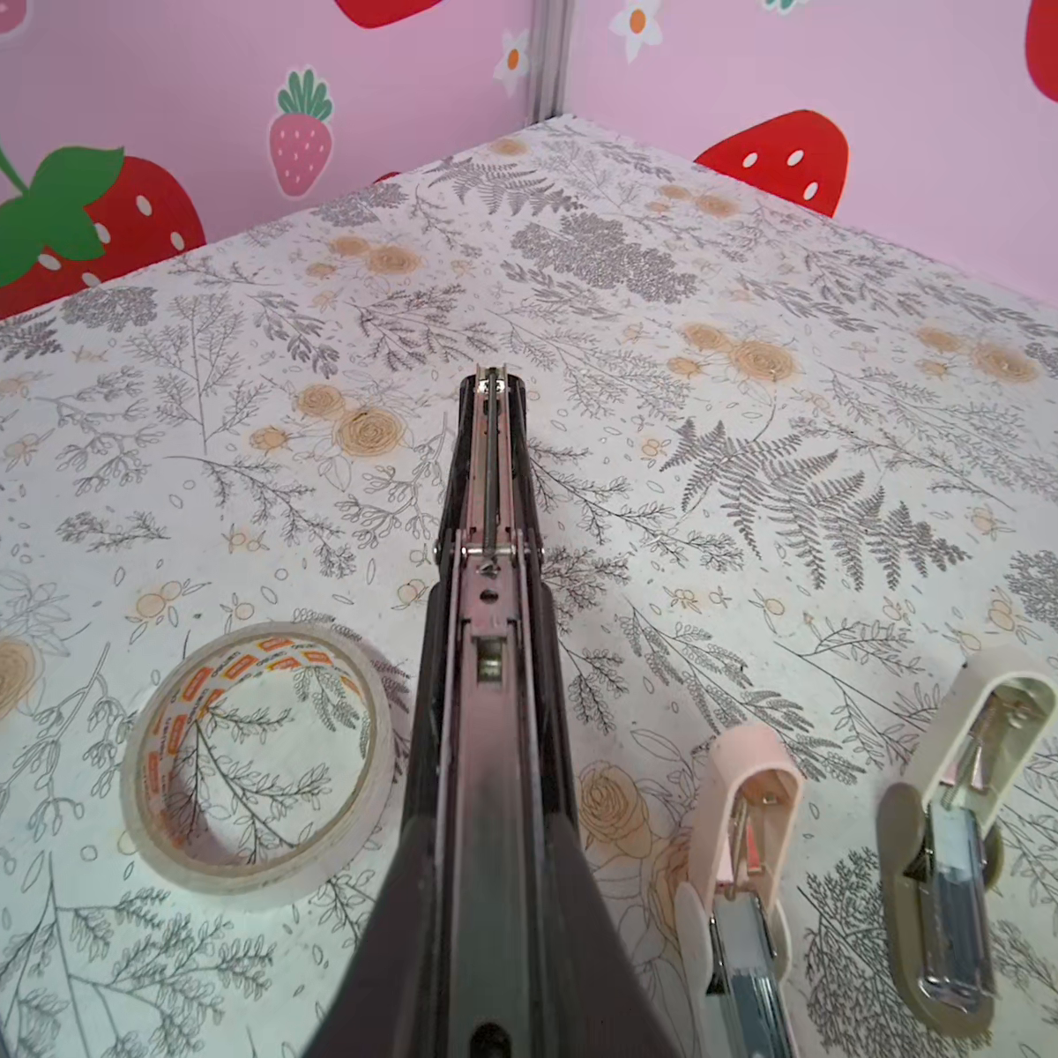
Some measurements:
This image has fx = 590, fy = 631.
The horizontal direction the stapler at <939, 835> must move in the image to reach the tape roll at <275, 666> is left.
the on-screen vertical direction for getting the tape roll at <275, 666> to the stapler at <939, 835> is down
